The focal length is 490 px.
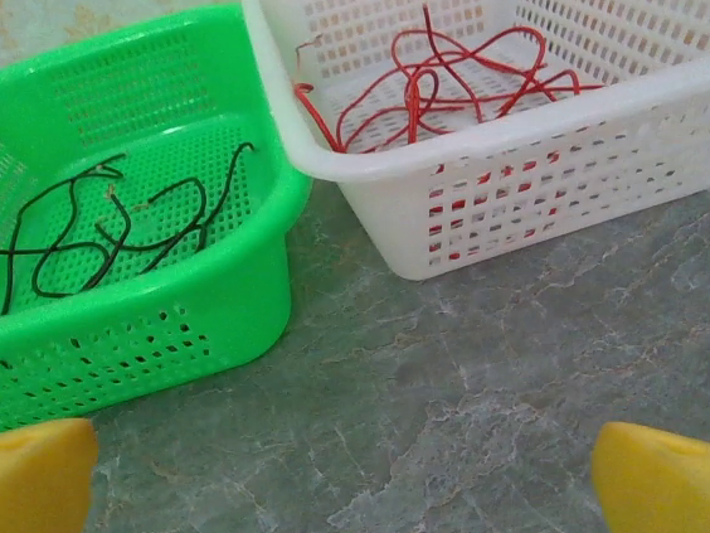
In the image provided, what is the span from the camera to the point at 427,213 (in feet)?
0.693

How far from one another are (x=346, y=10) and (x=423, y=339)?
334 mm

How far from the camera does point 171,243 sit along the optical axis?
30.5 cm

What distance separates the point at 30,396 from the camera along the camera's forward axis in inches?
8.32

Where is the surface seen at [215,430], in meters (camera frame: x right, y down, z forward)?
(-0.066, 0.078, 0.233)

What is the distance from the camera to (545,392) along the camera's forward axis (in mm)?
214

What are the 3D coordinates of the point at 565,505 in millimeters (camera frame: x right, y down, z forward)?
(77, 88, 181)

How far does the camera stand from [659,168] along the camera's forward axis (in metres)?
0.232

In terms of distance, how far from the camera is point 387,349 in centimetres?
24.7

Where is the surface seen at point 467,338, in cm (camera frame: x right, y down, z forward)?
(5.5, 3.5, 24.3)

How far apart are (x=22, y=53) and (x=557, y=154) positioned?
471 millimetres

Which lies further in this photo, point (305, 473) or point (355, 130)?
point (355, 130)

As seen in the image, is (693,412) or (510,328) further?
(510,328)

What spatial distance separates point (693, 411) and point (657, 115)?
4.68 inches

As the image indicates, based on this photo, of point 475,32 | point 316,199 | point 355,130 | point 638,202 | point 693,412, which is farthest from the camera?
point 475,32

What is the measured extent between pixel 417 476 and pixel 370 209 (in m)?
0.111

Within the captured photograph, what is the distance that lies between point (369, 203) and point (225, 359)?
0.103 m

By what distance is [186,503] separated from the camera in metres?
0.209

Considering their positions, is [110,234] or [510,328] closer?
[510,328]

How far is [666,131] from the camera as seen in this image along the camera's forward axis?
0.209m

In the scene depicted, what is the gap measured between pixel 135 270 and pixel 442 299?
0.665 ft

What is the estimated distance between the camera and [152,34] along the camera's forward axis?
0.430 metres

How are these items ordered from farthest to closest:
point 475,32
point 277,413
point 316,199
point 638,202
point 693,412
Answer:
point 475,32 → point 316,199 → point 638,202 → point 277,413 → point 693,412
